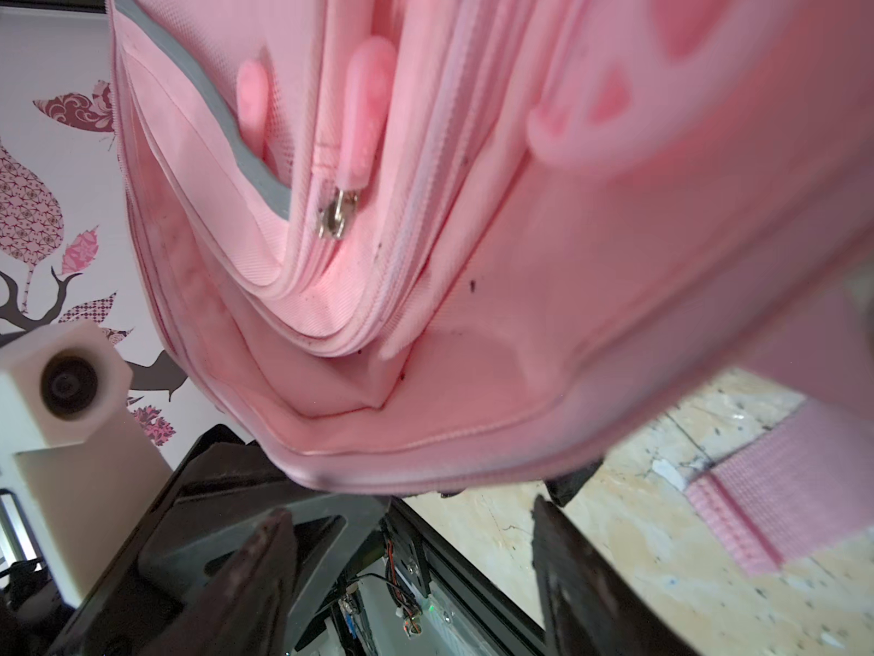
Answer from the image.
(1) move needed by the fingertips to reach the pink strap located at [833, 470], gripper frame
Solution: 4.4 inches right, 0.4 inches up and 0.4 inches forward to get there.
